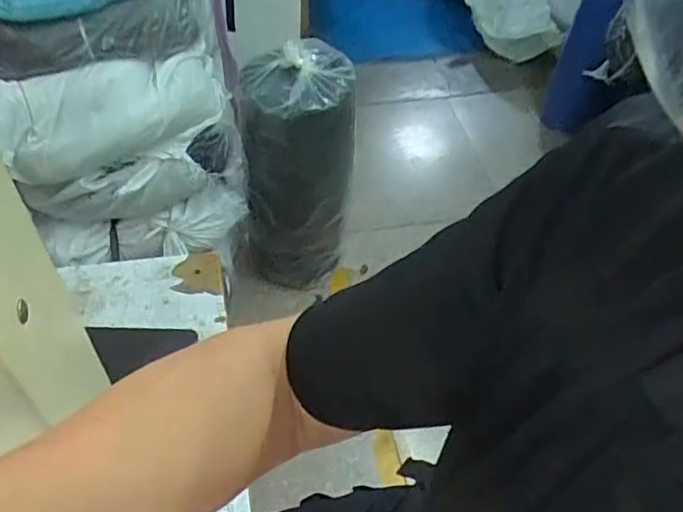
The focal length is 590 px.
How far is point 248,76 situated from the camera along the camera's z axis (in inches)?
44.63

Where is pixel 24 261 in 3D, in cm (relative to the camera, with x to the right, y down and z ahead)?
(-25.8, 0.5, 46.4)

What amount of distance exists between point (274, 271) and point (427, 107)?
77.9 centimetres

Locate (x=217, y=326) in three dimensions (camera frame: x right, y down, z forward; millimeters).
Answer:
(-166, 94, 786)

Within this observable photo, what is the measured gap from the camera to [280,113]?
1.142 metres

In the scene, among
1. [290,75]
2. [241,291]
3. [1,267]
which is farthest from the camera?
[241,291]

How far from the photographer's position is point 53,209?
1.287 meters

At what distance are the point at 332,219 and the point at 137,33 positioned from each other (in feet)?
2.361

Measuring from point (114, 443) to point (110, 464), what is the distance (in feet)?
0.033

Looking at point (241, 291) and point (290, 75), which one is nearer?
point (290, 75)

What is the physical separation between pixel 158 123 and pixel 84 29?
0.217m

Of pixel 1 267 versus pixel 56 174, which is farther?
pixel 56 174

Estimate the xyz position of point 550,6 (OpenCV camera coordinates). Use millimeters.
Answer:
(615, -739, 1805)

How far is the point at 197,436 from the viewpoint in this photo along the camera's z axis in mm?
310

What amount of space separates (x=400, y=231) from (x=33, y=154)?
1064mm

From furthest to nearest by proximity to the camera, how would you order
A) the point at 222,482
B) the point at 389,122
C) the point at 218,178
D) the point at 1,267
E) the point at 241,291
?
the point at 389,122, the point at 241,291, the point at 218,178, the point at 1,267, the point at 222,482

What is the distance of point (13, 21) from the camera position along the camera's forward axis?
1.123 m

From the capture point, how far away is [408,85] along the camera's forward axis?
1.903 metres

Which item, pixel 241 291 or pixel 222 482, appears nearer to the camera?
pixel 222 482

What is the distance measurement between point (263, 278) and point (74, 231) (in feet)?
1.699

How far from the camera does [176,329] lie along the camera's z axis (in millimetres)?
764

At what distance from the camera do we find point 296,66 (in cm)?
108.6

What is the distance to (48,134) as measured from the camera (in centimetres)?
122.6
